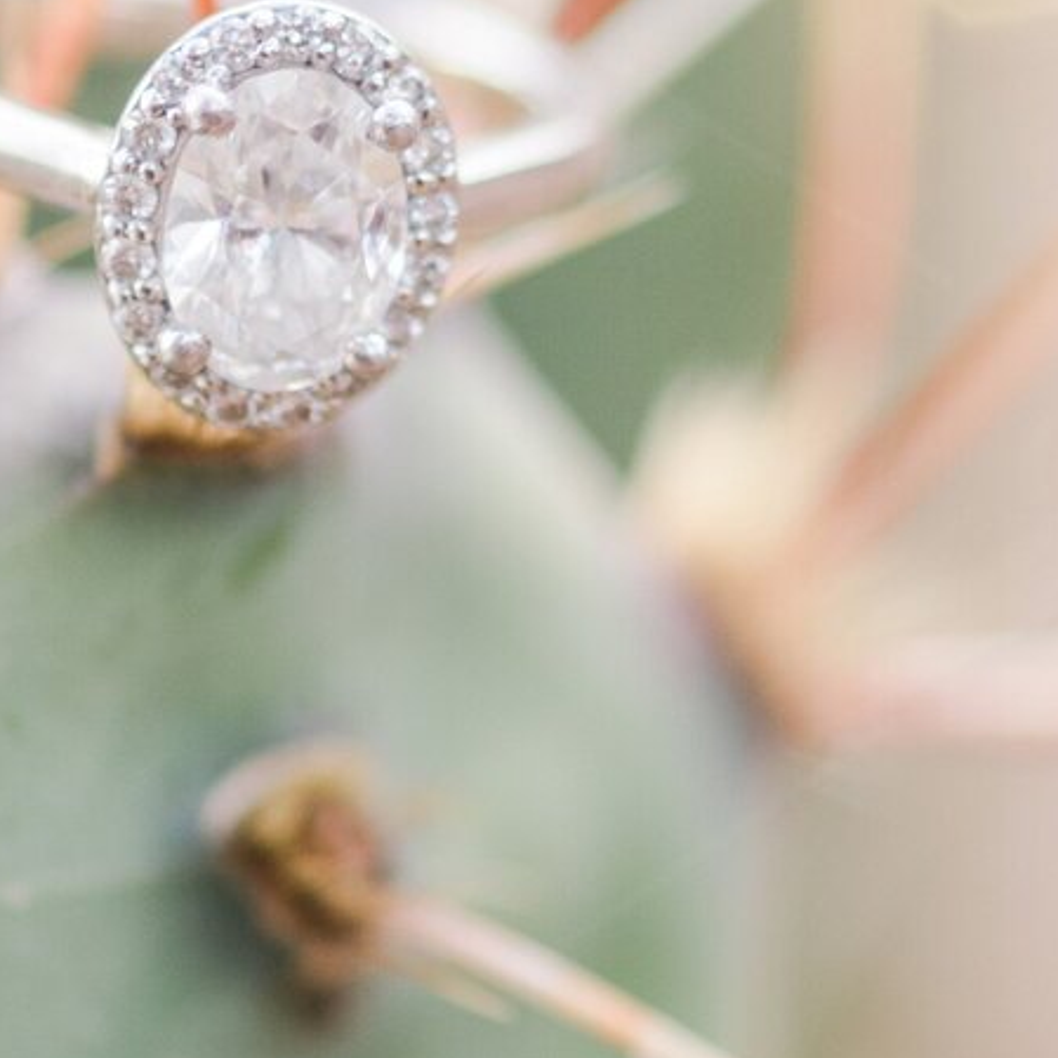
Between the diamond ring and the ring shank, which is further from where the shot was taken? The farther one is the ring shank.
